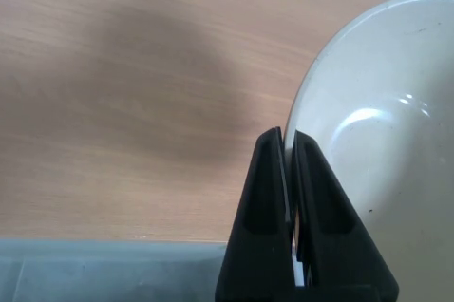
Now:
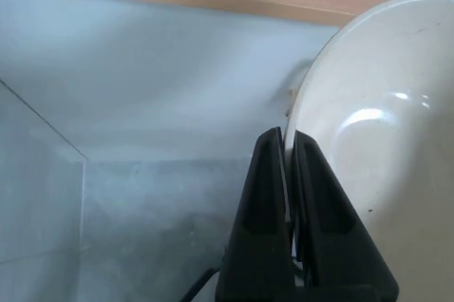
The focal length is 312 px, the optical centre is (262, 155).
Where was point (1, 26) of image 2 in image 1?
out of view
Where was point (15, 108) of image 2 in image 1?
out of view
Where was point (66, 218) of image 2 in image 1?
out of view
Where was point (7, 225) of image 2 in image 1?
out of view
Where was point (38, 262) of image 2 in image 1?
out of view
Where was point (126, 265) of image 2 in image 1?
out of view
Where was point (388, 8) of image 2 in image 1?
moved
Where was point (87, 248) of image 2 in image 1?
out of view
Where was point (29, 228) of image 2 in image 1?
out of view
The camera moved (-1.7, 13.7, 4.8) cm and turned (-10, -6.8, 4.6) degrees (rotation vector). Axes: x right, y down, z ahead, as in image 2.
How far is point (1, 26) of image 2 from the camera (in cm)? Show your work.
Match in image 1: out of view, so can't triangulate
Depth ~ 20.5 cm
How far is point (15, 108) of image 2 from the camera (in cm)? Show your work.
Match in image 1: out of view, so can't triangulate
Depth ~ 35.0 cm
